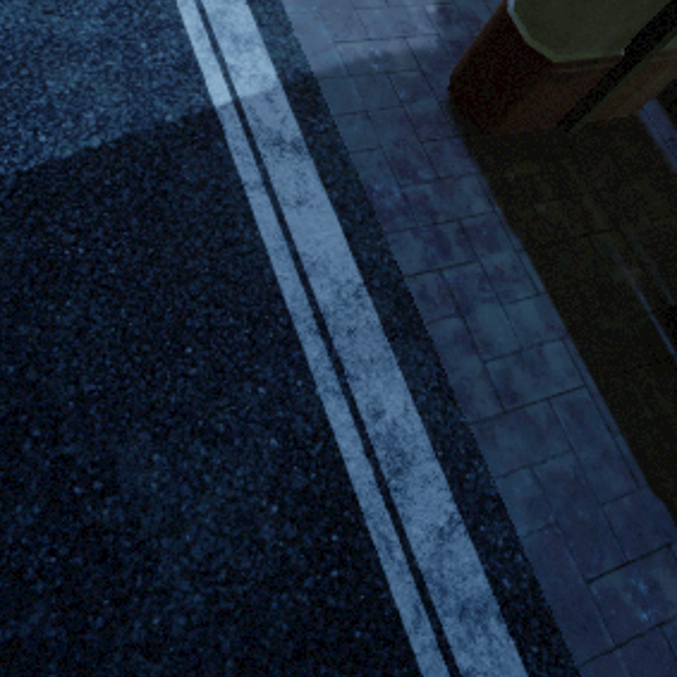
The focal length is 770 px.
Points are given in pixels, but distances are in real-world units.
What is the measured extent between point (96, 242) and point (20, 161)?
90 centimetres

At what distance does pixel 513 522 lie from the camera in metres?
6.01

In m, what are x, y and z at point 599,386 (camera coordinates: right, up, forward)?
(2.12, -0.33, 6.73)

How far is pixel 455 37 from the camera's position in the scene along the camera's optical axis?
7.76m

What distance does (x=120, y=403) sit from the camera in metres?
5.26

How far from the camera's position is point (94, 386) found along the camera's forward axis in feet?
17.2

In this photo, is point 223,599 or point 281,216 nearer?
point 223,599

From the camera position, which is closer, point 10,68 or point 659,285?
point 10,68

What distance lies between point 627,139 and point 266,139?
13.1 feet

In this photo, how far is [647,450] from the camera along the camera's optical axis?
262 inches

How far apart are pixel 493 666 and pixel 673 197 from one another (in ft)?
15.9

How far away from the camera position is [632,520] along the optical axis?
638 centimetres

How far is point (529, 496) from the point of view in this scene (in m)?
6.14

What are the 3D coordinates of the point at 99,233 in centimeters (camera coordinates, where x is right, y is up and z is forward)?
(-182, 81, 561)

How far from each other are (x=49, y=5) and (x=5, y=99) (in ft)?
3.64

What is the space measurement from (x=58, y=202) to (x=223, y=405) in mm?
1974

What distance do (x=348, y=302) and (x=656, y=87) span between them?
4.03 meters

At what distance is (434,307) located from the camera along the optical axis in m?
6.43

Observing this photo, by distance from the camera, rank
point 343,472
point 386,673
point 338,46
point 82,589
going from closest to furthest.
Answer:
point 82,589 < point 386,673 < point 343,472 < point 338,46

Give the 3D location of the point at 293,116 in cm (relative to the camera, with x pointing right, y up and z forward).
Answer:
(-41, 201, 664)

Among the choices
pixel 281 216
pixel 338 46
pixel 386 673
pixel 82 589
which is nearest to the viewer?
pixel 82 589

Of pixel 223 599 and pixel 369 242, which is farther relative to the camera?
pixel 369 242

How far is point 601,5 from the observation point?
5715 mm
